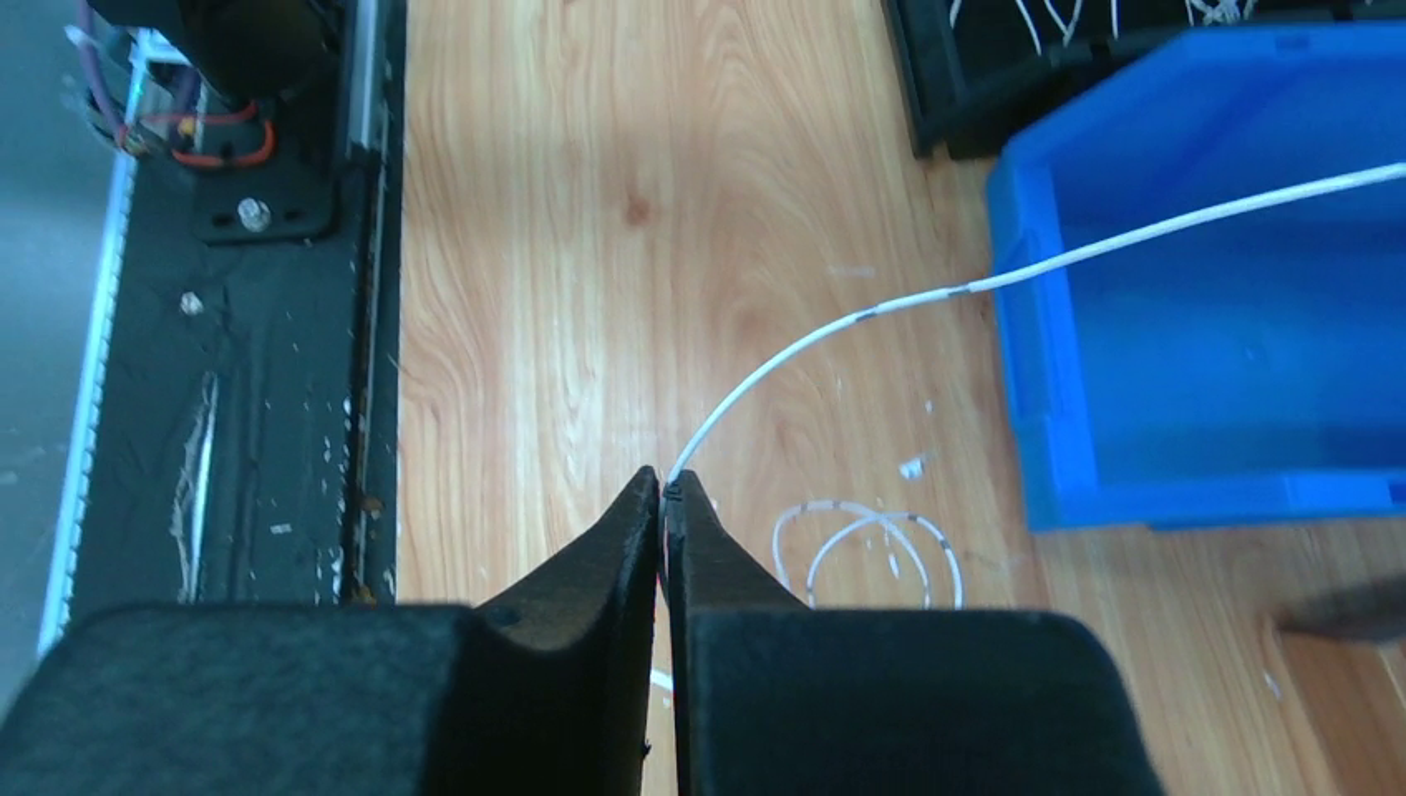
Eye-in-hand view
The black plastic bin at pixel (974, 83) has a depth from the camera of 0.337 meters.
